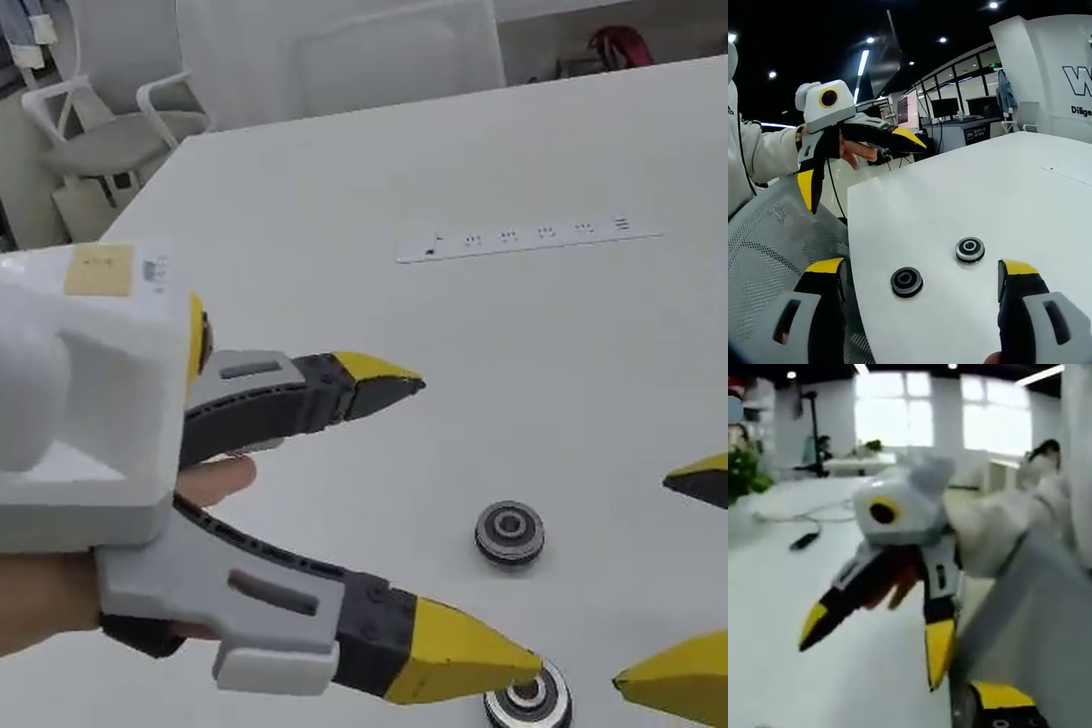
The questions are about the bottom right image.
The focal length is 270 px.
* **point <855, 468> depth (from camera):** 3.5 meters
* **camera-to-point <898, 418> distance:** 4.7 meters
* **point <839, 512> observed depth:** 1.0 meters
